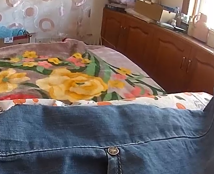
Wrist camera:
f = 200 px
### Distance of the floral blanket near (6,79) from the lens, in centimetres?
77.3

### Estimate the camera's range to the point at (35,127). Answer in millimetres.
154

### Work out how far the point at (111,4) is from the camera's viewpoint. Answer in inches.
78.8

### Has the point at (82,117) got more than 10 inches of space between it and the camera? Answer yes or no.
no

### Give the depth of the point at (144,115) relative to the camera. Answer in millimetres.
214

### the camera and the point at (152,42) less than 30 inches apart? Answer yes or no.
no

